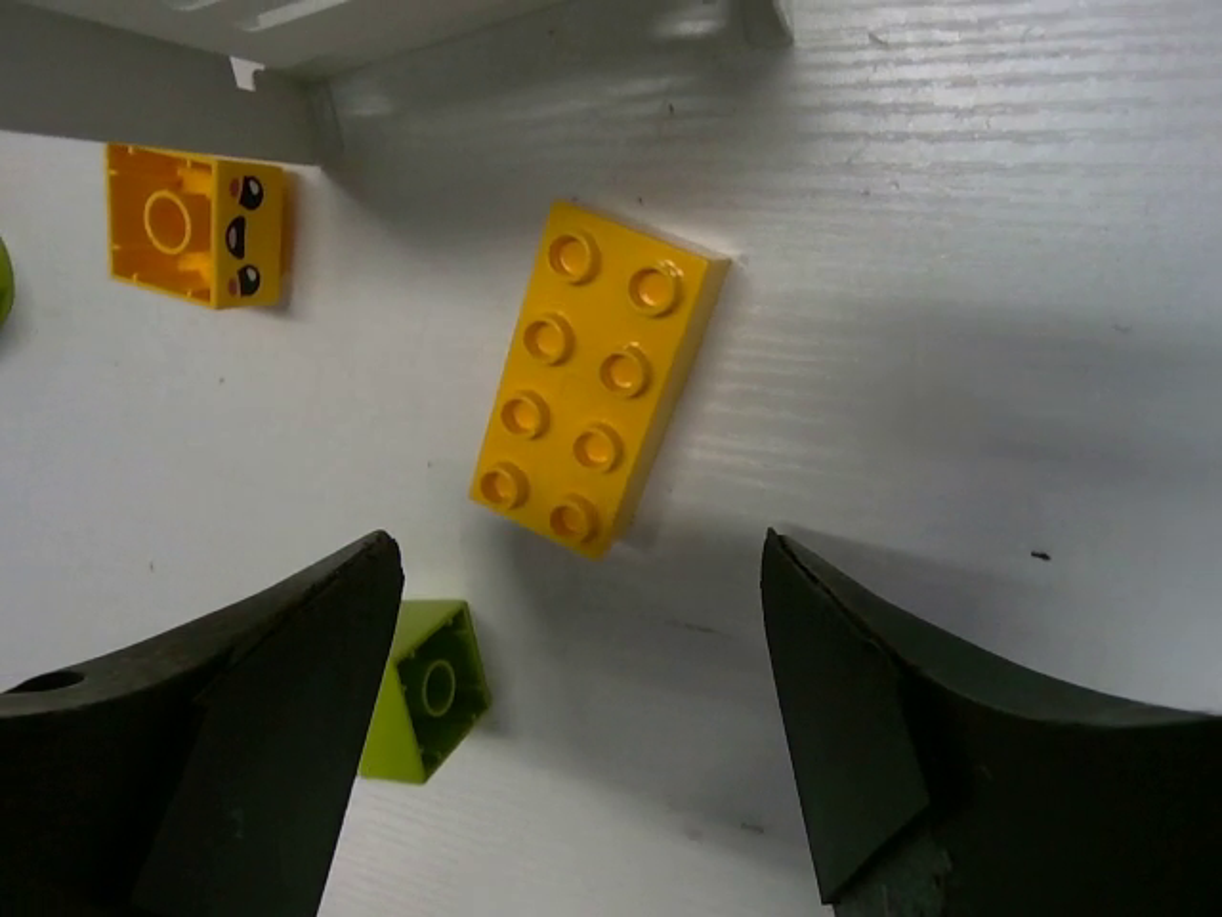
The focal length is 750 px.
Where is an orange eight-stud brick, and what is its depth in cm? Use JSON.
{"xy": [598, 379], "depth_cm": 13.8}
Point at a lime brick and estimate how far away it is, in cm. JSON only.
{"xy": [430, 688], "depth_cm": 18.2}
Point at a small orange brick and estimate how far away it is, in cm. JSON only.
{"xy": [191, 230], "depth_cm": 16.1}
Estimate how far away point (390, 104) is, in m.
0.16
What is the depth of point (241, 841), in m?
0.09
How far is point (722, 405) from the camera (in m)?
0.15
